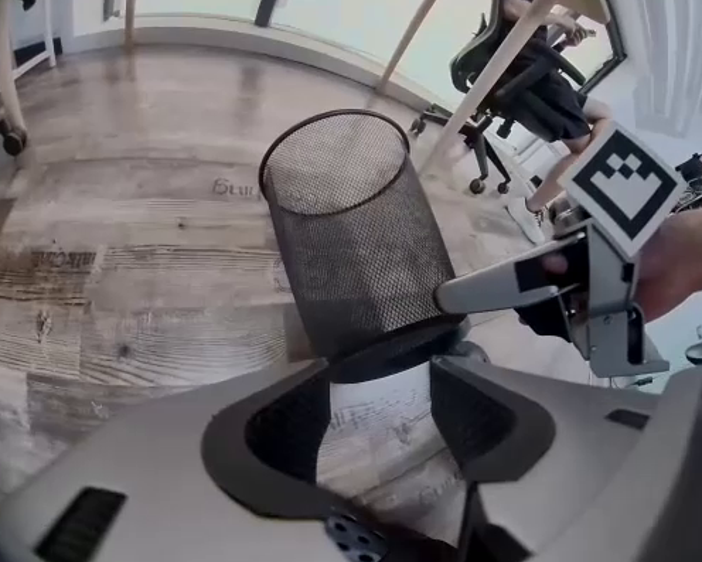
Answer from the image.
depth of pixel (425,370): 37.0 centimeters.
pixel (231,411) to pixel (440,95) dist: 192.0 centimeters.
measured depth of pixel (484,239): 65.0 centimeters.
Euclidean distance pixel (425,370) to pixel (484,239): 53.6 centimeters.
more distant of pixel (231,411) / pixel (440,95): Pixel (440,95).
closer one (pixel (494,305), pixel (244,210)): Pixel (494,305).
